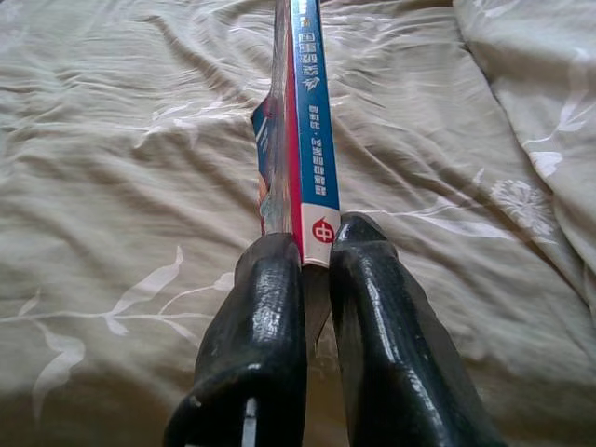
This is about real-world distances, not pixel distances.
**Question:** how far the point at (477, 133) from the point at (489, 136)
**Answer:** 1.2cm

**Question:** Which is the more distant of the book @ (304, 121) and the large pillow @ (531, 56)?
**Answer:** The large pillow

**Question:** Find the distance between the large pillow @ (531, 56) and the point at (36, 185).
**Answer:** 48.9cm

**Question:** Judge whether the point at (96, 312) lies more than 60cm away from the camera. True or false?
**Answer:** False

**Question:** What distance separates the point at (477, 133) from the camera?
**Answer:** 37.5cm

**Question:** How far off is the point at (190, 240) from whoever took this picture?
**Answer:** 30.9cm

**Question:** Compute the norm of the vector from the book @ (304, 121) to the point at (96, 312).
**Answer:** 24.1cm

